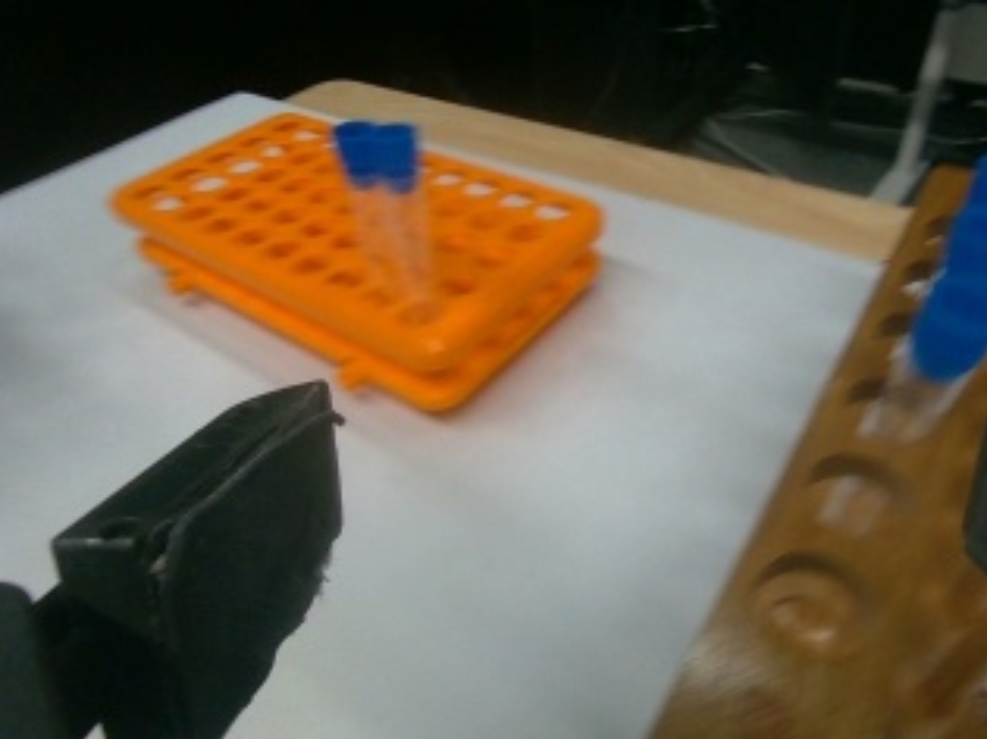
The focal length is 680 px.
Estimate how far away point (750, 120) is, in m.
1.922
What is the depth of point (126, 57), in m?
1.070
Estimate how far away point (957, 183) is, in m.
0.244
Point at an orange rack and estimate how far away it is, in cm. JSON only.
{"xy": [252, 242], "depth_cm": 32.5}
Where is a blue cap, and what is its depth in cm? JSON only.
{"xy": [963, 317], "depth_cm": 13.5}
